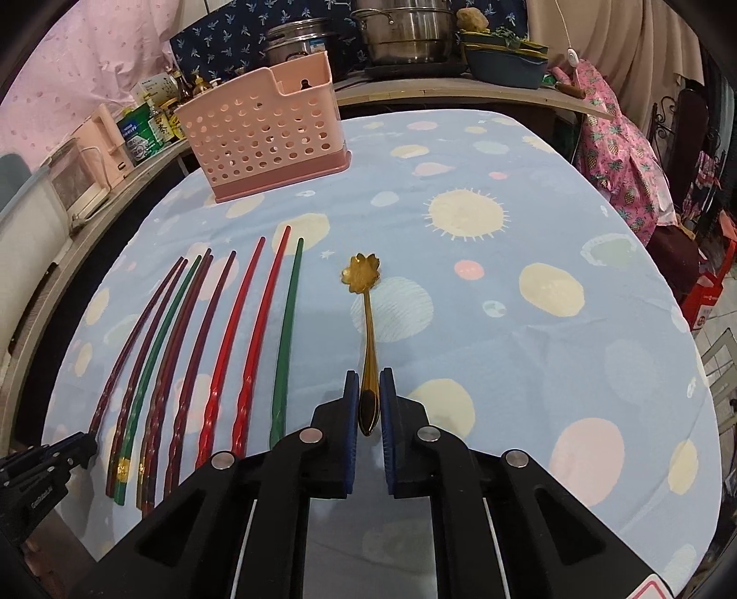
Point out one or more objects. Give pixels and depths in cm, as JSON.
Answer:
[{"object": "flower-shaped bowl", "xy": [361, 272], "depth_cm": 18.5}, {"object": "pink perforated plastic utensil holder", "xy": [264, 142], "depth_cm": 26.3}]

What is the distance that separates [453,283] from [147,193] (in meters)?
0.699

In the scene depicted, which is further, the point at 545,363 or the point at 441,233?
the point at 441,233

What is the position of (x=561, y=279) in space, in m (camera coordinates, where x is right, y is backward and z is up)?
(0.127, -0.159, 0.020)

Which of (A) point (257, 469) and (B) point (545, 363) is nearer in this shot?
(A) point (257, 469)

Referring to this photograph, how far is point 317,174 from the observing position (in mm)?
300

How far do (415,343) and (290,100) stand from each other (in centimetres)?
26.8

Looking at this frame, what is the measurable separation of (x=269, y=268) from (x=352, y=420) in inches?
6.29

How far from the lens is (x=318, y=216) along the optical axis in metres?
0.243

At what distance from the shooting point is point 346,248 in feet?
0.688

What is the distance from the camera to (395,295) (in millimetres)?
176

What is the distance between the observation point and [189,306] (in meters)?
0.205

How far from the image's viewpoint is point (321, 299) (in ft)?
0.606

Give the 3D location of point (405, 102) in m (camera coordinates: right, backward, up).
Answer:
(0.073, -0.484, 0.435)

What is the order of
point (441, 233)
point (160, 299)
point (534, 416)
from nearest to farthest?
1. point (534, 416)
2. point (441, 233)
3. point (160, 299)

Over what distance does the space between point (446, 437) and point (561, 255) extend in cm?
16.9

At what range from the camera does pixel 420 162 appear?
27.9cm

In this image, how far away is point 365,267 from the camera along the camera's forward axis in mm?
187
